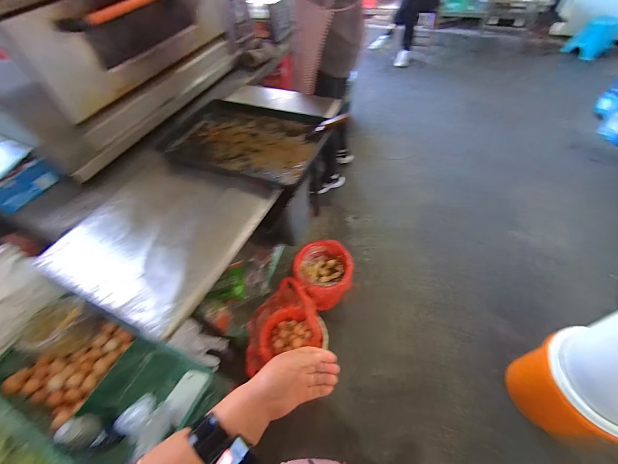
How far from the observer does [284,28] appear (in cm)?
176.3

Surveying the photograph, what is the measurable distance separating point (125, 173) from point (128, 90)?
353 mm

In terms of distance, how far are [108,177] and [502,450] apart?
73.56 inches

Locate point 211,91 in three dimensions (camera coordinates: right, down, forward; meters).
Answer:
(-0.534, -0.769, 1.478)

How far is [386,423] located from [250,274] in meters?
0.937

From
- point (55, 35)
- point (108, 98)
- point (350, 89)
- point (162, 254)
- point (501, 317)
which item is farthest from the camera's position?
point (350, 89)

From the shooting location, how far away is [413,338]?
1257 millimetres

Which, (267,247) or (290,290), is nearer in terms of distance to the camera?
(290,290)

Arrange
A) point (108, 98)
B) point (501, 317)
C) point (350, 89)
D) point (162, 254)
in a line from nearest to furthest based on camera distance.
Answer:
1. point (162, 254)
2. point (108, 98)
3. point (501, 317)
4. point (350, 89)

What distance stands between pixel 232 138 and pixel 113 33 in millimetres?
537

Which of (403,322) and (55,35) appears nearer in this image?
(55,35)

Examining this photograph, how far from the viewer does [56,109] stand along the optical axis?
3.015ft

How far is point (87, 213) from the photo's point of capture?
94.9cm

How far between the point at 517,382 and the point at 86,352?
1.642 metres

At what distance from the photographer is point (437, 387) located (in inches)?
46.11

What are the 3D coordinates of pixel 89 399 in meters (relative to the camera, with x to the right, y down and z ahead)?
(-0.639, 0.487, 0.786)

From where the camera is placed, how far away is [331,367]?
16.66 inches

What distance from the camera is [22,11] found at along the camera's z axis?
0.752 metres

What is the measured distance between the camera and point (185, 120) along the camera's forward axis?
1218 millimetres

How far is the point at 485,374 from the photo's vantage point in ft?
3.873

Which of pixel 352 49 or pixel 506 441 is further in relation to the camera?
pixel 352 49

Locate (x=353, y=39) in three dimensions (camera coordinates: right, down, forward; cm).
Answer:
(20.7, -90.0, 125.8)

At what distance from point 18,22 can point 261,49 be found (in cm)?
117.9
